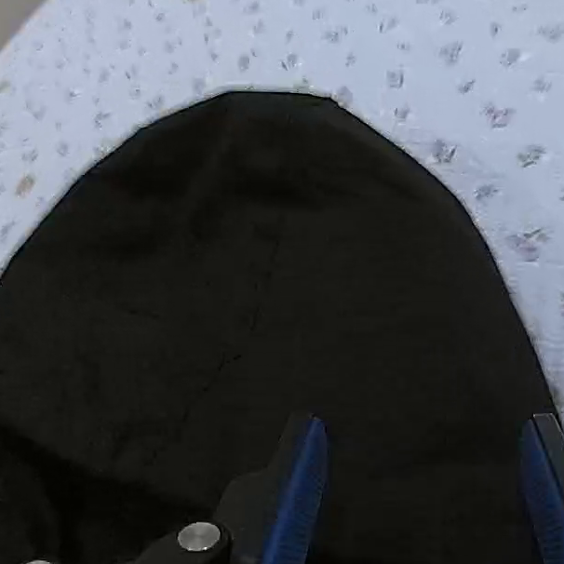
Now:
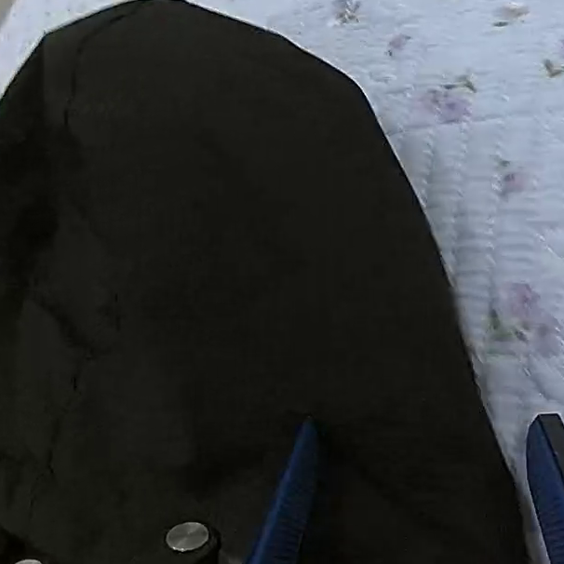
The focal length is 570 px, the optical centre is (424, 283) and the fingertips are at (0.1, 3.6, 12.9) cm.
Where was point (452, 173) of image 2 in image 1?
[531, 296]
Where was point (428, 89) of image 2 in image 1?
[511, 233]
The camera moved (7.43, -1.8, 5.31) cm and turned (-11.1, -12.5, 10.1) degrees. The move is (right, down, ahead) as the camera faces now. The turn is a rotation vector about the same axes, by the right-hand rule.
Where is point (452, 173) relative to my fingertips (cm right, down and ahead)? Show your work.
Match in image 1: (531, 296)
Lens distortion: small
Corrected for the turn = (531, 296) rotated by (11.1, 12.5, -10.1) degrees = (661, 149)
Disparity in x = 661 − 452 = 209 px
Pixels from centre = 661 − 424 = 237 px
Depth = (focal length × move right − pixels from centre × move ahead) / disparity = (570 × 7.43 − 237 × 5.31) / 209 = (4235.1 − 1258.47) / 209 = 2976.63 / 209 = 14.2 cm
Right of the camera = (x − centre x) × depth / focal length = (452 − 424) × 14.2 / 570 = 0.7 cm
Down from the camera = (y − centre y) × depth / focal length = (173 − 283) × 14.2 / 570 = -2.7 cm
Offset = (right, down, depth) − fingertips = (0.7, -2.7, 14.2) − (0.1, 3.6, 12.9) = (0.6, -6.3, 1.3) cm
Would the fingertips close on that exact spot? no
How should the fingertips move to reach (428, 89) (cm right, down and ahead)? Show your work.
Match in image 1: (511, 233)
Lens distortion: small
Corrected for the turn = (511, 233) rotated by (11.1, 12.5, -10.1) degrees = (629, 84)
Disparity in x = 629 − 428 = 201 px
Pixels from centre = 629 − 424 = 205 px
Depth = (focal length × move right − pixels from centre × move ahead) / disparity = (570 × 7.43 − 205 × 5.31) / 201 = (4235.1 − 1088.55) / 201 = 3146.55 / 201 = 15.7 cm
Right of the camera ≈ 0.1 cm
Down from the camera ≈ -5.5 cm
Offset = (right, down, depth) − fingertips = (0.1, -5.5, 15.7) − (0.1, 3.6, 12.9) = (0.0, -9.1, 2.8) cm
Would the fingertips close on that exact spot? no
